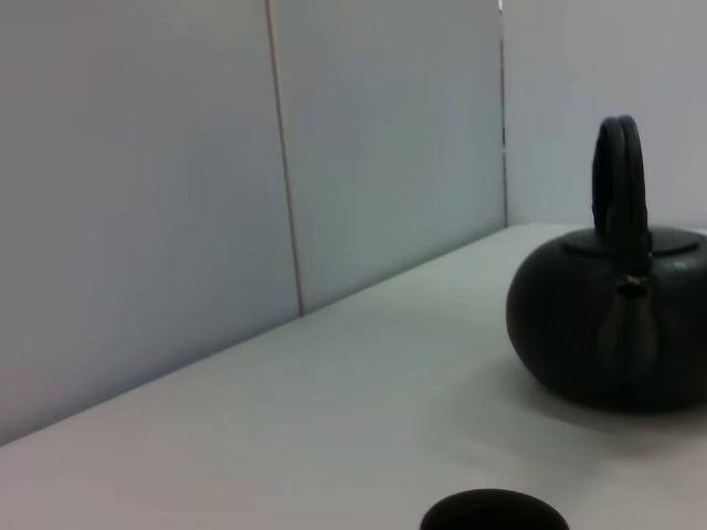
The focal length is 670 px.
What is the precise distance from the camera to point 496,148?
0.84 metres

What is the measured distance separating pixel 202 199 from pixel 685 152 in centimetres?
54.3

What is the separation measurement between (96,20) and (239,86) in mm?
119

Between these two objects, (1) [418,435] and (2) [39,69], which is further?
(2) [39,69]

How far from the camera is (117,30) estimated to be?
439 mm

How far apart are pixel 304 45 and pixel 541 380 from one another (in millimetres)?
344

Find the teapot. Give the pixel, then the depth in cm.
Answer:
(613, 332), 31.0 cm

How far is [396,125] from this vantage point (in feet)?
2.22

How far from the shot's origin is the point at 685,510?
0.28 m

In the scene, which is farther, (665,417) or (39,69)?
(39,69)

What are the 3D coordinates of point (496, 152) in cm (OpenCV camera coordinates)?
(18.7, -14.3, 84.0)

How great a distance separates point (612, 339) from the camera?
313mm

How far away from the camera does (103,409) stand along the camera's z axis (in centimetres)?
43.9

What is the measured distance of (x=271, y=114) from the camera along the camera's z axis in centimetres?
54.6

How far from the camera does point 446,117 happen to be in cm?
74.8

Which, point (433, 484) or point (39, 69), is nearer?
point (433, 484)

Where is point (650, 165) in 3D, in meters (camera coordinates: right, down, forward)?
(0.345, -0.117, 0.771)

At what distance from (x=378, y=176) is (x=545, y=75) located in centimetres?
29.1
